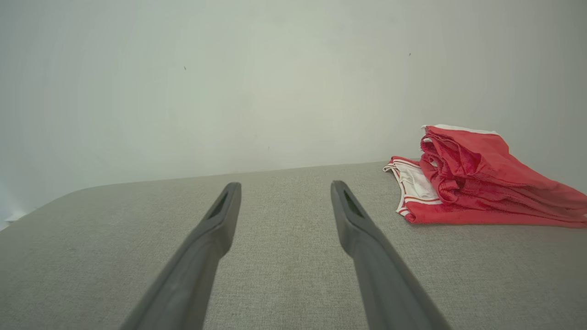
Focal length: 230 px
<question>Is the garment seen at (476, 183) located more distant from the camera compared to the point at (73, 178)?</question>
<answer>no</answer>
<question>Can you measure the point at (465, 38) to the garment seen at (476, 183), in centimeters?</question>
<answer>roughly 43.6 cm</answer>
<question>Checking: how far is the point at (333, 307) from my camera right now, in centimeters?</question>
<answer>Close to 20.4 cm.</answer>
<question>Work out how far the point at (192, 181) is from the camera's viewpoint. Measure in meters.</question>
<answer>That's 0.491 m.</answer>
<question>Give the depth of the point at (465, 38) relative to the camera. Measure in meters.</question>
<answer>0.494 m or so.</answer>
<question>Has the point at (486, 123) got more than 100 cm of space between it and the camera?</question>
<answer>no</answer>
